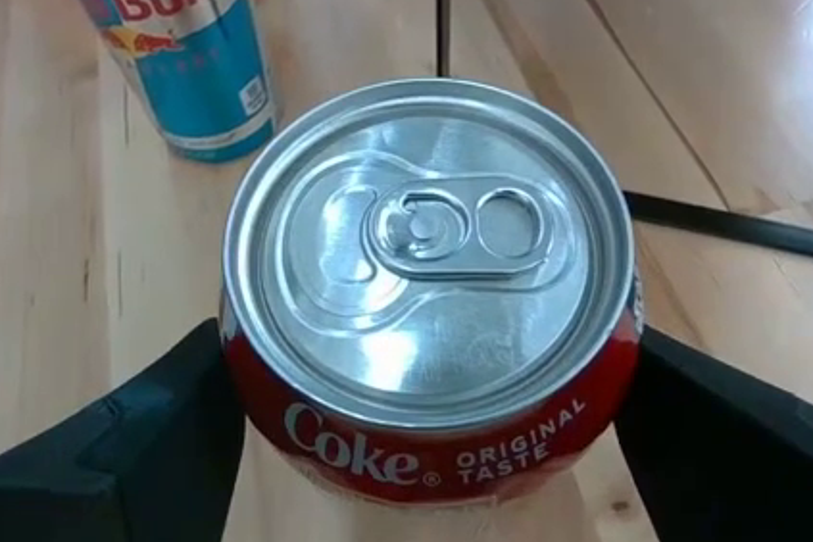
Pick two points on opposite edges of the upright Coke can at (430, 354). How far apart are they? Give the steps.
Real size ~ 6.1 cm
Edges: (430, 79), (430, 504)
Size in the image = 504 - 79 = 425 px
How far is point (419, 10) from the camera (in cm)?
28.5
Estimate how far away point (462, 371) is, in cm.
7.6
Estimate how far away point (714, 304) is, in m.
0.202
